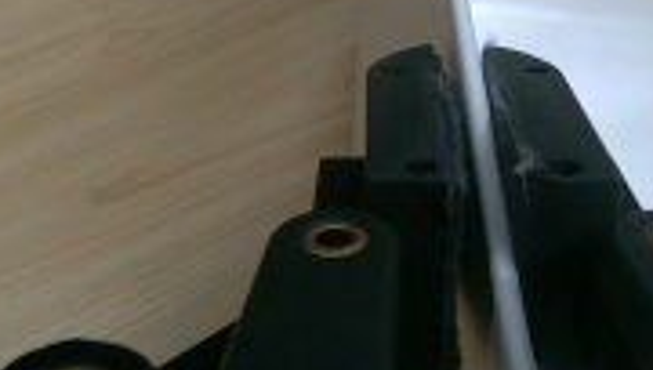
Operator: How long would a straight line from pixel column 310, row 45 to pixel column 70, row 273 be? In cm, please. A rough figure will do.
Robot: 12
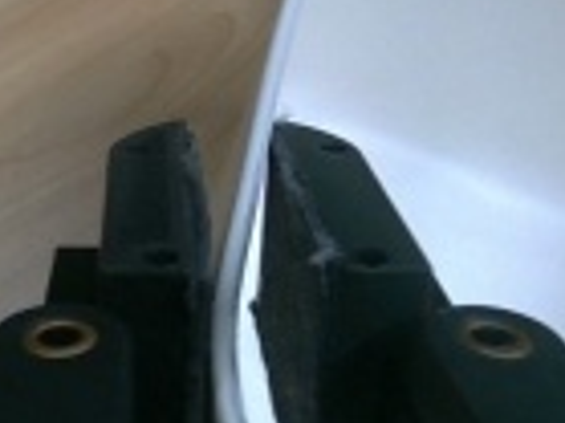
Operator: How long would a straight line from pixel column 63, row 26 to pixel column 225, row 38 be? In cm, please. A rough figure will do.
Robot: 7
